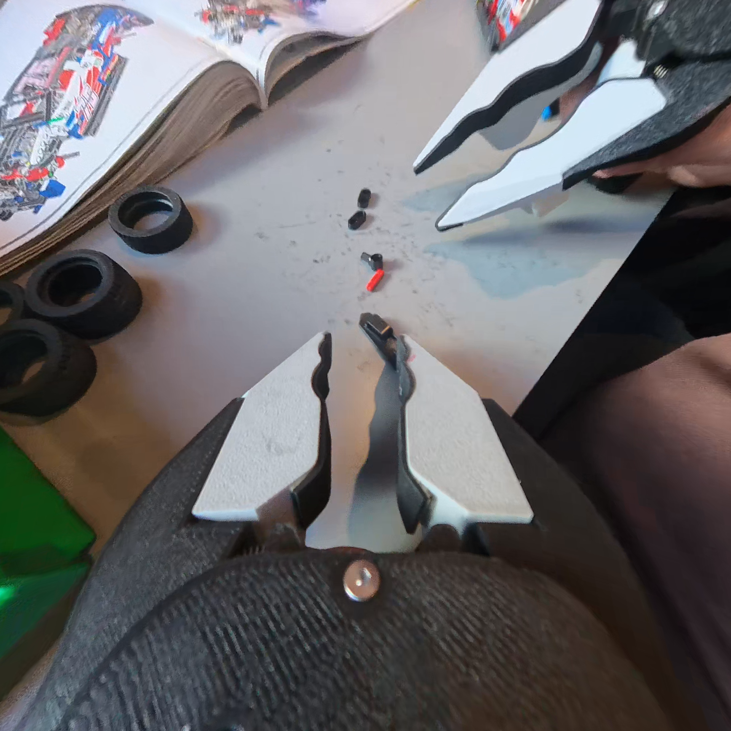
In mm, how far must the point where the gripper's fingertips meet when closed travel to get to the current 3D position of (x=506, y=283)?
103

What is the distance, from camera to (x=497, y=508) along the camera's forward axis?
6.4 cm

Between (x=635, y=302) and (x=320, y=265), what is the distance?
0.304m

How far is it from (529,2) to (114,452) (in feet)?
1.428

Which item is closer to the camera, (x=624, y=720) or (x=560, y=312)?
(x=624, y=720)

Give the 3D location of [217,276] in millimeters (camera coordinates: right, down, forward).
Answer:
(-89, -54, 185)

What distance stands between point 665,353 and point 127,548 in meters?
0.385

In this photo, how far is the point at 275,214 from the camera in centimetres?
20.5

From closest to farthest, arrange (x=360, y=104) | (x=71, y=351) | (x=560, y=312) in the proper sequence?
1. (x=71, y=351)
2. (x=560, y=312)
3. (x=360, y=104)

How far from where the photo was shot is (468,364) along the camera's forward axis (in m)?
0.170

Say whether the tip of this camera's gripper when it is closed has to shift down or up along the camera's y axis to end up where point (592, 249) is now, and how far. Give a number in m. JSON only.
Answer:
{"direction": "up", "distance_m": 0.062}

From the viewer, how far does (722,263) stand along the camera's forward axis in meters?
0.600

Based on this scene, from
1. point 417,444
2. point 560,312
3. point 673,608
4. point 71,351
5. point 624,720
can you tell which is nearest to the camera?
point 624,720

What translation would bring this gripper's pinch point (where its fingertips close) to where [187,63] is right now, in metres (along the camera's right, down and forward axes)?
(-0.114, -0.179, 0.045)

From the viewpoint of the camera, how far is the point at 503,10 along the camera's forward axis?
28.1cm

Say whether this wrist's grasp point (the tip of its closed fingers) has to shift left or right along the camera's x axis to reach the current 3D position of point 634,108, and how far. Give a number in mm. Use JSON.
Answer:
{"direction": "right", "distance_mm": 116}

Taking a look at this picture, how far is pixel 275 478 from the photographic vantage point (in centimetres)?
7.0

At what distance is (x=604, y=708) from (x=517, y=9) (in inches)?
16.48

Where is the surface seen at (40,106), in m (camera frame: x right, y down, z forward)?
(-0.215, -0.171, 0.202)

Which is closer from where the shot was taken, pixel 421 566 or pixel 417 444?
pixel 421 566

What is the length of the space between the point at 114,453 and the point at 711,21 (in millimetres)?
308

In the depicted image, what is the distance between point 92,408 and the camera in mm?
153

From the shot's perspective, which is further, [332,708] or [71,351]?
[71,351]

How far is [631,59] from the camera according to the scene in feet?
0.474

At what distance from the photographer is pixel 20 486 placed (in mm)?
122

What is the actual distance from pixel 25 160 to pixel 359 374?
0.250m

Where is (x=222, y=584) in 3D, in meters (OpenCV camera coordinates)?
(-0.023, 0.035, 0.049)
